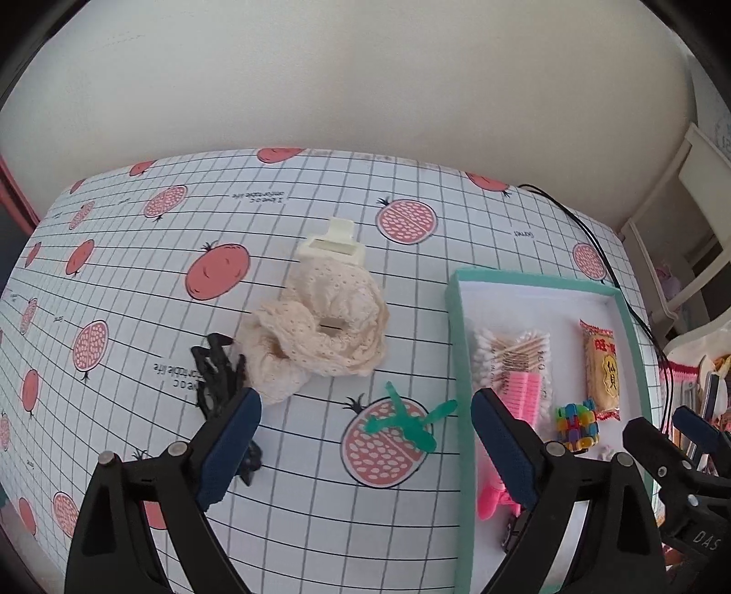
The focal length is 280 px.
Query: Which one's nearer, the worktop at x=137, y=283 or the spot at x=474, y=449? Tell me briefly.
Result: The closer one is the spot at x=474, y=449.
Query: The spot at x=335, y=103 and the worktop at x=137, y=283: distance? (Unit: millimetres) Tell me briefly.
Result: ~368 mm
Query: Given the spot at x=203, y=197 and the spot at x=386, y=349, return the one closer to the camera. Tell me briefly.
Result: The spot at x=386, y=349 is closer.
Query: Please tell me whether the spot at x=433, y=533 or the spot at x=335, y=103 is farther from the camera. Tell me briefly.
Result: The spot at x=335, y=103 is the farther one.
